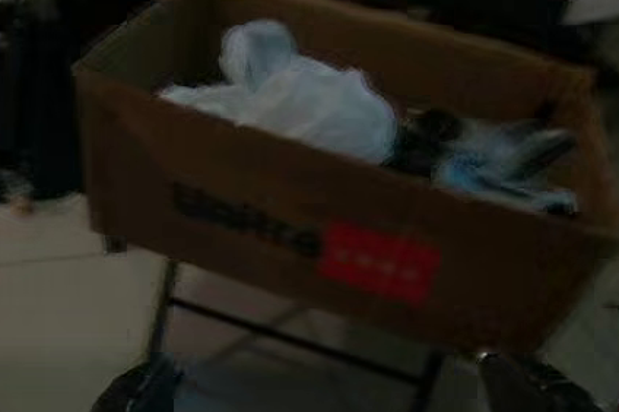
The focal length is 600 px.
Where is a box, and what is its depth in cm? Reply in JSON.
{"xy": [340, 234], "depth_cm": 50.1}
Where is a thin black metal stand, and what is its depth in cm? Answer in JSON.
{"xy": [424, 383], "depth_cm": 83.1}
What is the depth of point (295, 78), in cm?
49.8
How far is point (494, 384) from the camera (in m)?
0.102
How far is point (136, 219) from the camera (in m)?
0.579
